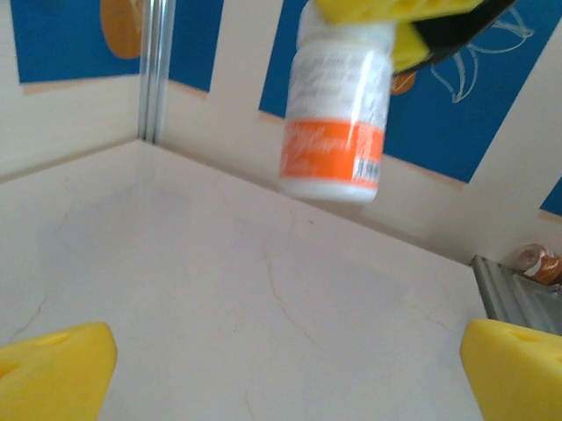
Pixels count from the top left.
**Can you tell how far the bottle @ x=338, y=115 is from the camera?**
Approx. 13 cm.

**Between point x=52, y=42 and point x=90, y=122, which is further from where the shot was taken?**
Point x=90, y=122.

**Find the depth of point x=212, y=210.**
Approx. 56 cm.

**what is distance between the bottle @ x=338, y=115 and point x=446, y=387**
Approx. 36 cm.

